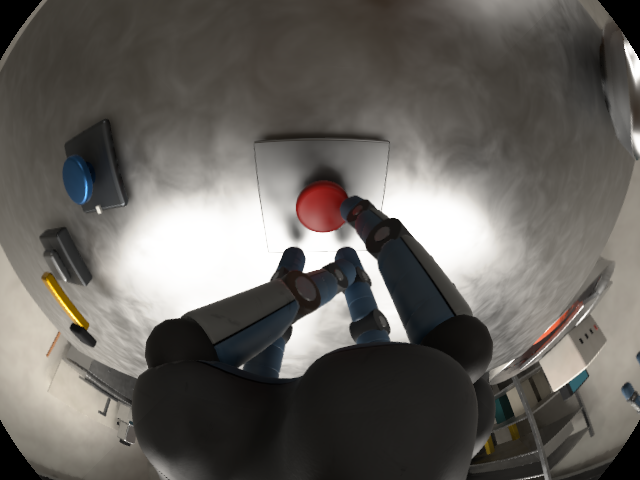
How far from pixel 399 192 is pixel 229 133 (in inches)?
6.19

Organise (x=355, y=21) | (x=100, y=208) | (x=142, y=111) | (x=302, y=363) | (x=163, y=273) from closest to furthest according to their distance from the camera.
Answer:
1. (x=355, y=21)
2. (x=142, y=111)
3. (x=100, y=208)
4. (x=163, y=273)
5. (x=302, y=363)

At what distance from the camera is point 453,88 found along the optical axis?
13.5cm

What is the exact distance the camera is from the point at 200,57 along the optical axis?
0.12 m

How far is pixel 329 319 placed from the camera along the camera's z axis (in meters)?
0.29

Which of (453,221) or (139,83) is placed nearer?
(139,83)

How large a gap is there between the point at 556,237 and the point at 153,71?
60.3 centimetres

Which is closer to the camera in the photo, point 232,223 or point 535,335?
point 232,223

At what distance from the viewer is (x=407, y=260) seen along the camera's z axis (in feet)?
0.25

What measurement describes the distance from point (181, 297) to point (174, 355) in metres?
0.28

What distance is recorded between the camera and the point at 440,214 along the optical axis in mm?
206

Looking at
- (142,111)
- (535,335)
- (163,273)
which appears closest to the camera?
(142,111)

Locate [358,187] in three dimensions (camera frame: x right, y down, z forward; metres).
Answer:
(0.032, -0.044, 0.179)

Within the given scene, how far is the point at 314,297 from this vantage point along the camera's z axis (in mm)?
100

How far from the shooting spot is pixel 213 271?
237mm

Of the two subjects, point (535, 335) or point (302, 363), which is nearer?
point (302, 363)

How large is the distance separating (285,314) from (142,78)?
227 millimetres

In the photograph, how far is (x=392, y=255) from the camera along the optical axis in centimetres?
8.5

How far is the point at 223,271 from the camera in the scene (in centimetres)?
23.7

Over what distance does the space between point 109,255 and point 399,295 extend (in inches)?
14.37

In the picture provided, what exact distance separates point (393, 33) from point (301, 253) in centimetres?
20.1

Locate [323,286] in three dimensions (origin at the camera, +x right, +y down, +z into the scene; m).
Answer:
(0.002, 0.024, 0.115)

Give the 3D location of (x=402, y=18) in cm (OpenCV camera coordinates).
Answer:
(6.5, -17.5, 10.3)
